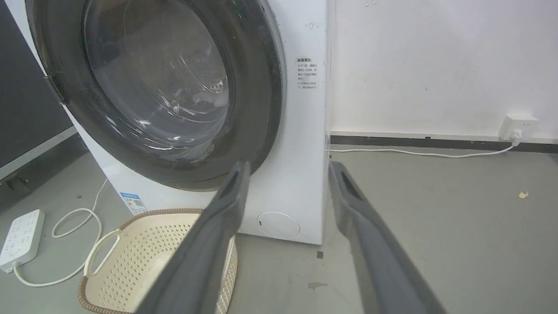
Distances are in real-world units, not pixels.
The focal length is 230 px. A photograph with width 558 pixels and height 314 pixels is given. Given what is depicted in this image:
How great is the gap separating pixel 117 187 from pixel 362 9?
939 millimetres

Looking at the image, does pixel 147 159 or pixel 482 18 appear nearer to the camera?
pixel 147 159

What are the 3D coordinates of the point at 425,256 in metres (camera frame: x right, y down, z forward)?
(0.380, 0.259, 0.565)

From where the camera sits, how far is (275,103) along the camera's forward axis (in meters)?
0.33

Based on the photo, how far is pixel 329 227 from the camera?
0.67m

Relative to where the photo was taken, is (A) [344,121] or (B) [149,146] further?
(A) [344,121]

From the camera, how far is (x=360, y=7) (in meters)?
0.71

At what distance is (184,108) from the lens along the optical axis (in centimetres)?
48.5

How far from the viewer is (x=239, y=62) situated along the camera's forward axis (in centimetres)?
32.0

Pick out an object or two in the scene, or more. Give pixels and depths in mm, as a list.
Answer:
- door [156, 83]: 469 mm
- wall socket [517, 125]: 771 mm

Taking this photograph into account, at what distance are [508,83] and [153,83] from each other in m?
1.10

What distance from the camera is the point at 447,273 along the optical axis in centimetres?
52.4

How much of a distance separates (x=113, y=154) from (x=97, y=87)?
0.15 metres

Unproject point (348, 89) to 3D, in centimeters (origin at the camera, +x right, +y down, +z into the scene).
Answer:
(27.0, -26.2, 86.5)

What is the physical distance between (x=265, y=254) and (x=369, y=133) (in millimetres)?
650

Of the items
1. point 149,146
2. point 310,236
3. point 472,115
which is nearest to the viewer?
point 149,146

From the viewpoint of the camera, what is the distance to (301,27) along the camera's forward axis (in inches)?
12.03

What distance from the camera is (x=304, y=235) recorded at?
58.2 cm
